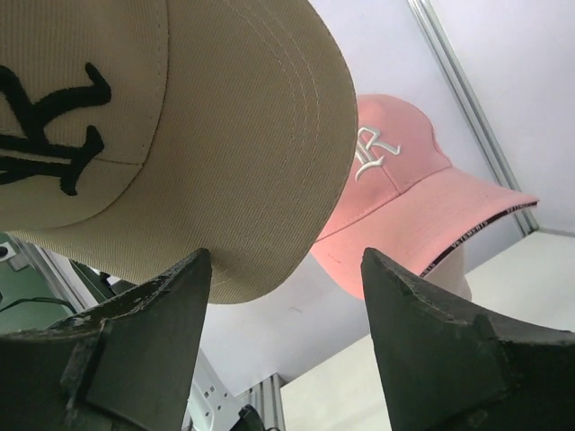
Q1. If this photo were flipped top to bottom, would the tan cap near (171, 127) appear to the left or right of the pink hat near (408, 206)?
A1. Left.

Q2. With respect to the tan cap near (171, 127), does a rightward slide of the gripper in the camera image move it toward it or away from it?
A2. Away from it.

